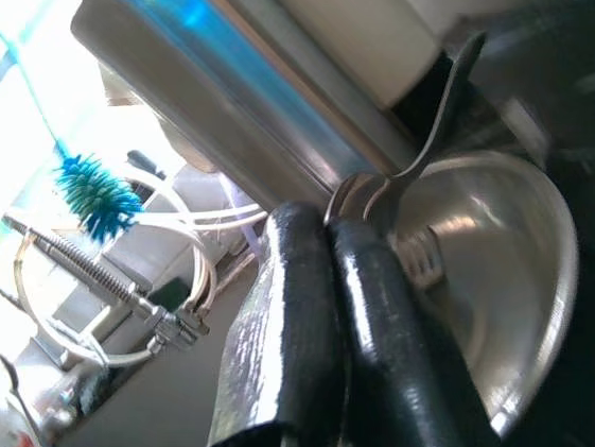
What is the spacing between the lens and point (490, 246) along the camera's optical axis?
22.1cm

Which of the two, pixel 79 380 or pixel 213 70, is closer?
pixel 213 70

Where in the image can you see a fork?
[447,108]

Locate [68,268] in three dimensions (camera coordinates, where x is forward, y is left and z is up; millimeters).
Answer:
(424, 227, -44)

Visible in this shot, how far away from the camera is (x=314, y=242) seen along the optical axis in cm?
7.6

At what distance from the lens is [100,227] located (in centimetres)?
41.0

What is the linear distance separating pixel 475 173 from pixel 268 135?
0.447 feet

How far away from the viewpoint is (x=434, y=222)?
263mm

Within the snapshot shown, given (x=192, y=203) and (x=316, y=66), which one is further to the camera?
(x=192, y=203)

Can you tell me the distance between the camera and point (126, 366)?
22.17 inches

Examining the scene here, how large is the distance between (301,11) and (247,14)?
0.03 m

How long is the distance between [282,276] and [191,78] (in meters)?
0.25

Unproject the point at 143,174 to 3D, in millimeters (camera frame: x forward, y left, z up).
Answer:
(462, 164, 52)

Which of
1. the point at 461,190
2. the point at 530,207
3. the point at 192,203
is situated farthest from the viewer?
the point at 192,203

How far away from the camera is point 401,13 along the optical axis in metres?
0.35

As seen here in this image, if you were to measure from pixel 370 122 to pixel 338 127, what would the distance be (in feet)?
0.07

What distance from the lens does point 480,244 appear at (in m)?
0.23

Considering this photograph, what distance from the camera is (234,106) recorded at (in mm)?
291
